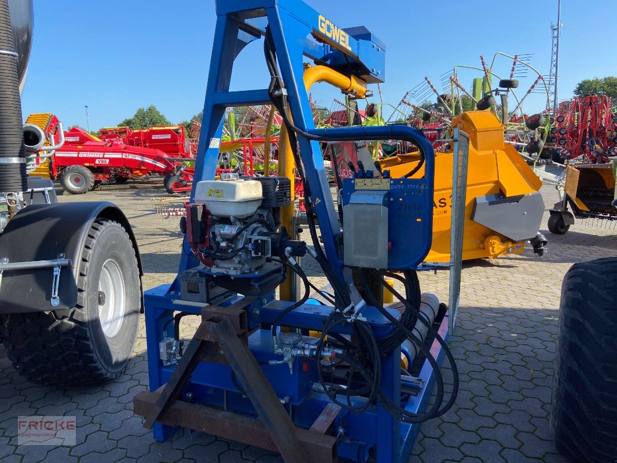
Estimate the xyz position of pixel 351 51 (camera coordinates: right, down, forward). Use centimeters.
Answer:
(29, -120, 284)

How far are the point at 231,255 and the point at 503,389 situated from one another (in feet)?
7.35

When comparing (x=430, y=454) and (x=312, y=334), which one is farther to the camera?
(x=312, y=334)

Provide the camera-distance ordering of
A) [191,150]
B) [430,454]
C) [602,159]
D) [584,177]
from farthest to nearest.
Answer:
[191,150] > [602,159] > [584,177] > [430,454]

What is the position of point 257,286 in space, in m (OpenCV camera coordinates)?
(-0.25, 0.27, 2.12)

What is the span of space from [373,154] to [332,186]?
7.48 meters

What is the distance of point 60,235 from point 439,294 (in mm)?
3920

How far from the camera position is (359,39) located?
3.00 m

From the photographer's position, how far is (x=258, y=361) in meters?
2.17

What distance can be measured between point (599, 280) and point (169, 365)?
2280 mm

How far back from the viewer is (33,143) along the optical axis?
295cm

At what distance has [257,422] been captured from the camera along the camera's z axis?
79.2 inches

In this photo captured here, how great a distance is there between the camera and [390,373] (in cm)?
199

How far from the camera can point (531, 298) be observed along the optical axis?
4.79 meters

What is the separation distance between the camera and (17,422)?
2.68m

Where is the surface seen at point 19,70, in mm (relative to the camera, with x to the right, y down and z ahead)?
(-1921, -1067, 2842)

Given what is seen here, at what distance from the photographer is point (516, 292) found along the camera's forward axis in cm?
501

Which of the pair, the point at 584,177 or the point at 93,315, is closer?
the point at 93,315

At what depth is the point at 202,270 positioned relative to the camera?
221 centimetres

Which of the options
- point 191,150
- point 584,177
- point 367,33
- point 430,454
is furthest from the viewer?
point 191,150

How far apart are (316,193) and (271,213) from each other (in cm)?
35

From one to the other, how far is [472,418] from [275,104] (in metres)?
2.25

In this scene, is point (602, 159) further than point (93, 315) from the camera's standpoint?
Yes
